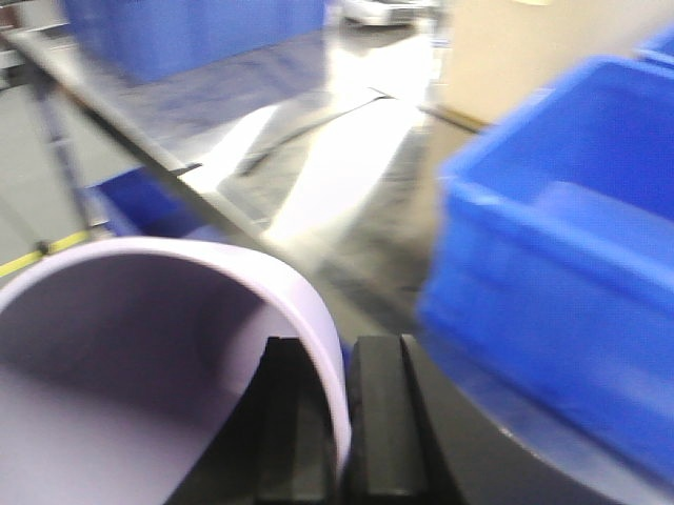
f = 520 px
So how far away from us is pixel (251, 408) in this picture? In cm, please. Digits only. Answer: 9.4
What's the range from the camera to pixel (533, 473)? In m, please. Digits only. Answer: 0.069
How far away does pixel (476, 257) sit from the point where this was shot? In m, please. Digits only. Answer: 0.380
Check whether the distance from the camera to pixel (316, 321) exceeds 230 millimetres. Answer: No
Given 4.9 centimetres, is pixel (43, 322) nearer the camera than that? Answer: No
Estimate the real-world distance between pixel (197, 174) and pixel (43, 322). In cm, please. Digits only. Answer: 56.0
